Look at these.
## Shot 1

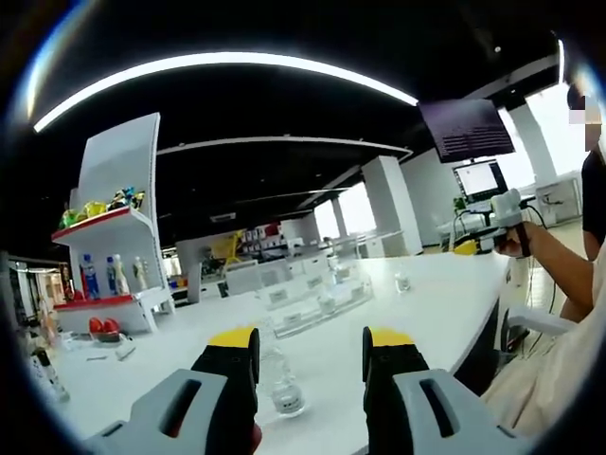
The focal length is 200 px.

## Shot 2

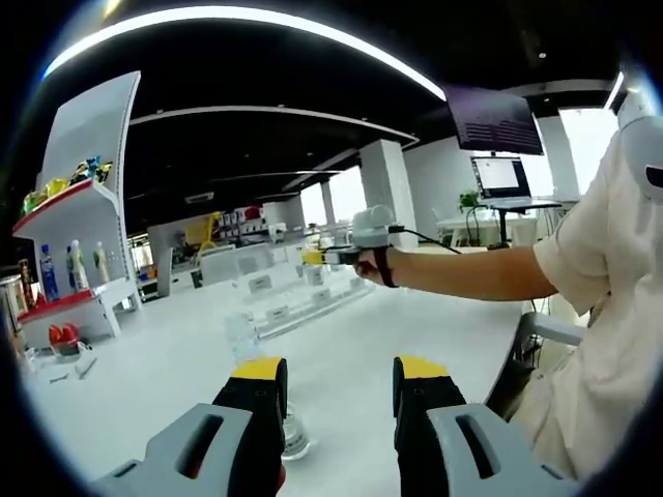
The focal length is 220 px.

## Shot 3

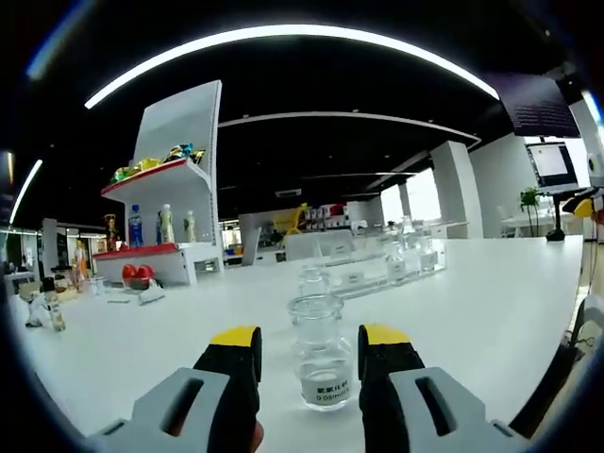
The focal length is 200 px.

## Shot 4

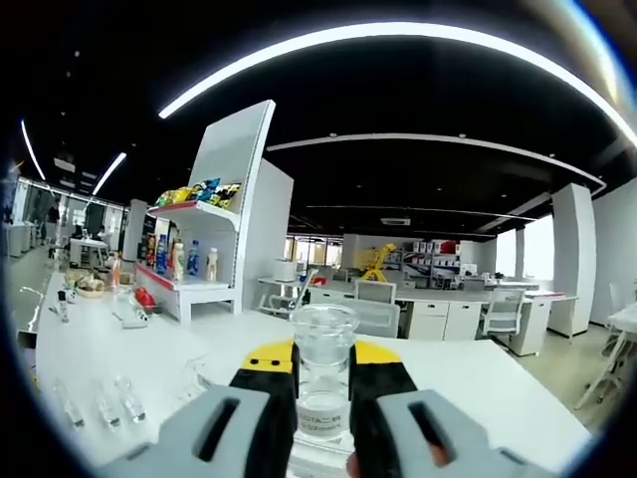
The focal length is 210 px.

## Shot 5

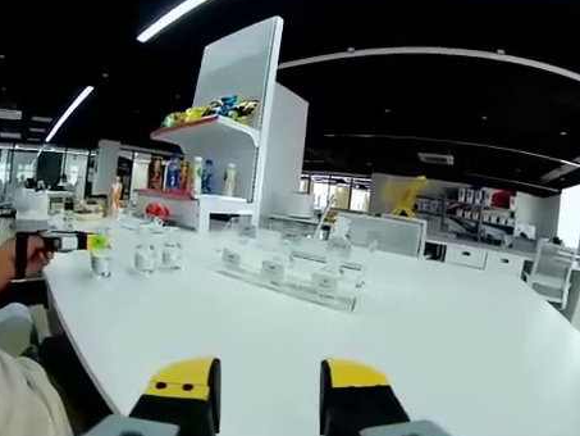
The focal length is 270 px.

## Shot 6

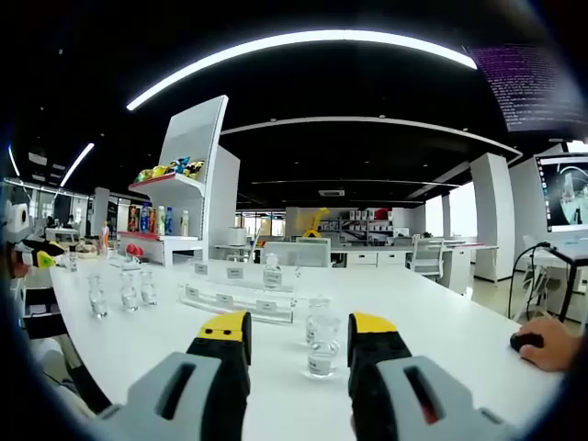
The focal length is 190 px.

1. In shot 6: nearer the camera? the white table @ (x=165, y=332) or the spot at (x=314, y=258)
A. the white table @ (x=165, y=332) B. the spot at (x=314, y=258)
A. the white table @ (x=165, y=332)
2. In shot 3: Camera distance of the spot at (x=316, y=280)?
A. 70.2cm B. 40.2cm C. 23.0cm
C. 23.0cm
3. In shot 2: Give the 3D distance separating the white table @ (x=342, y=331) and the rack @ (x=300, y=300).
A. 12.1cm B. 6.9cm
A. 12.1cm
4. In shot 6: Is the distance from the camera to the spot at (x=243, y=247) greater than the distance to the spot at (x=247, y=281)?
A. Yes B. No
A. Yes
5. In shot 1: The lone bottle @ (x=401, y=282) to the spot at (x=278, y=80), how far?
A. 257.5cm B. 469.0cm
A. 257.5cm
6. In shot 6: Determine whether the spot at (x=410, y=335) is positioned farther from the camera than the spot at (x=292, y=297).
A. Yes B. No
B. No
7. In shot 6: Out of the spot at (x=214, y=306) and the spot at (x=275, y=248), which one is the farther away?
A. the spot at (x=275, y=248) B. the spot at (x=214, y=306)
A. the spot at (x=275, y=248)
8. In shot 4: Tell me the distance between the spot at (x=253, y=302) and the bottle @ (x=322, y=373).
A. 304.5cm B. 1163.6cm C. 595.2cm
A. 304.5cm
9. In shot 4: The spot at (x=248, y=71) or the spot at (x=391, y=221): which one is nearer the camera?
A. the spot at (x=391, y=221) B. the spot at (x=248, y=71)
B. the spot at (x=248, y=71)
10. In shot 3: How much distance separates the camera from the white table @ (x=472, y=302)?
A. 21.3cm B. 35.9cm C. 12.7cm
A. 21.3cm
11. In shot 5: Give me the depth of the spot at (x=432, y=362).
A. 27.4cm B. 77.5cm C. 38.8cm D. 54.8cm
A. 27.4cm
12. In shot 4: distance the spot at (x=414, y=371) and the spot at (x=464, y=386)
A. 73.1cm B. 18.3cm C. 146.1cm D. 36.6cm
B. 18.3cm
